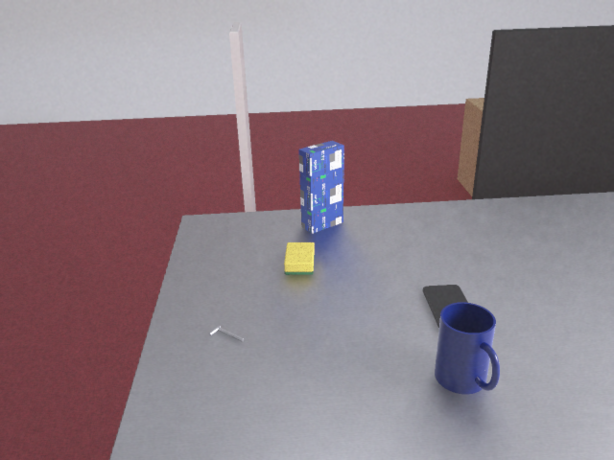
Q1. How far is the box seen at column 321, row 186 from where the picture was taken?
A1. 117.8 cm.

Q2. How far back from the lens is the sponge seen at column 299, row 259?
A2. 106.4 cm.

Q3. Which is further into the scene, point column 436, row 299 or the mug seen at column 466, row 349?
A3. Point column 436, row 299.

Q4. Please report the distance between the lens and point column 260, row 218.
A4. 129.1 cm.

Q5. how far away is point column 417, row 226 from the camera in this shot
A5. 123.0 cm.

